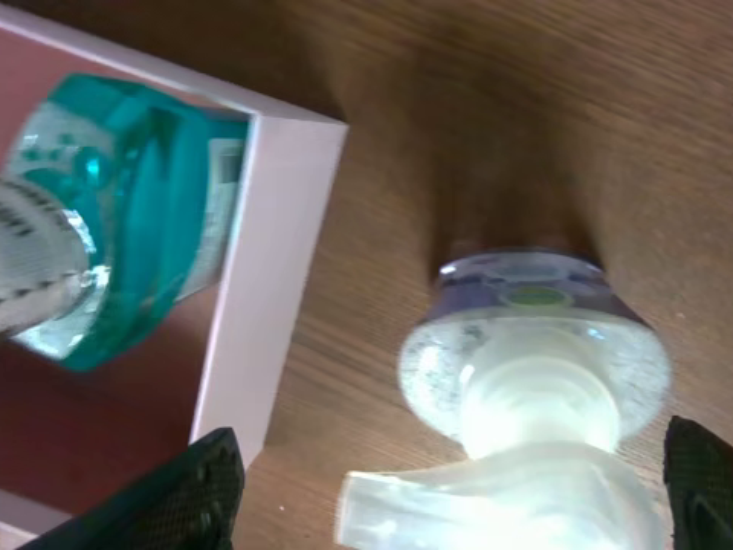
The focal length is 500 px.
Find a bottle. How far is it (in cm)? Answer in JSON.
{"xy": [93, 228], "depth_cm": 11.2}
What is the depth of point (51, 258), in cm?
9.8
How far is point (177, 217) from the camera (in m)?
0.14
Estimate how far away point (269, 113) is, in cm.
15.8
